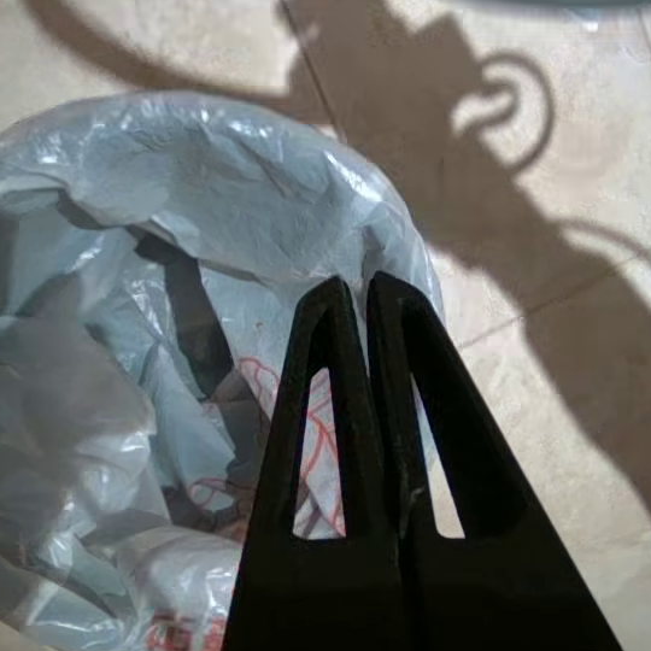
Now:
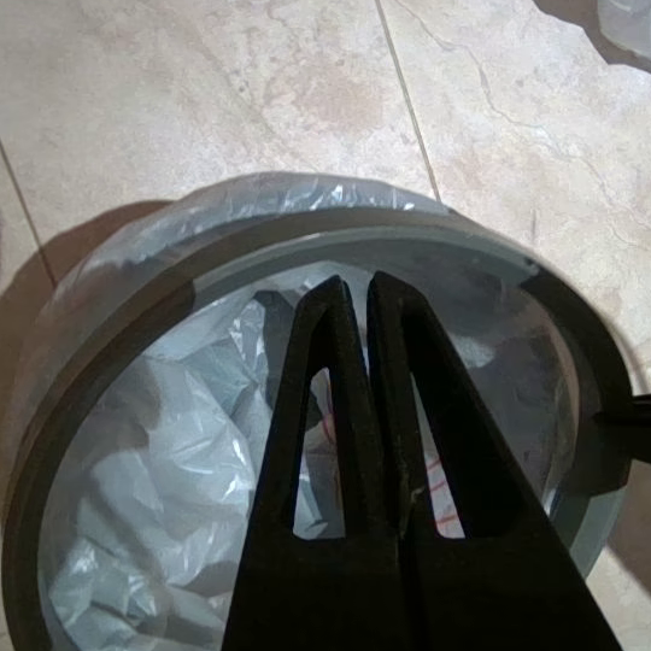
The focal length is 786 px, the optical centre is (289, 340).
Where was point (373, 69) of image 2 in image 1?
[264, 21]
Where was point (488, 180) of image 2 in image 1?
[391, 123]
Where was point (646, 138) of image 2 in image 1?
[546, 69]
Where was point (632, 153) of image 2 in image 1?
[533, 86]
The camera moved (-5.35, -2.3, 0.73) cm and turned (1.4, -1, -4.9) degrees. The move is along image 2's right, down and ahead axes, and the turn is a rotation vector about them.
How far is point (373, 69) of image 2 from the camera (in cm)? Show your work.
Same point in image 1: (264, 21)
Lens distortion: small
With the camera's turn undone = (264, 21) rotated by (-1.4, 1, 4.9) degrees = (304, 43)
Disparity in x = 304 − 373 = -69 px
Pixels from centre = 304 − 289 = 15 px
Depth = (focal length × move right − pixels from centre × move ahead) / disparity = (786 × (-5.35) − 15 × 0.73) / (-69) = (-4205.1 − 10.95) / (-69) = -4216.05 / (-69) = 61.1 cm
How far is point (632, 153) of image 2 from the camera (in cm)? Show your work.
Same point in image 1: (533, 86)
Lens distortion: small
With the camera's turn undone = (533, 86) rotated by (-1.4, 1, 4.9) degrees = (566, 128)
Disparity in x = 566 − 632 = -66 px
Pixels from centre = 566 − 289 = 277 px
Depth = (focal length × move right − pixels from centre × move ahead) / disparity = (786 × (-5.35) − 277 × 0.73) / (-66) = (-4205.1 − 202.21) / (-66) = -4407.31 / (-66) = 66.8 cm
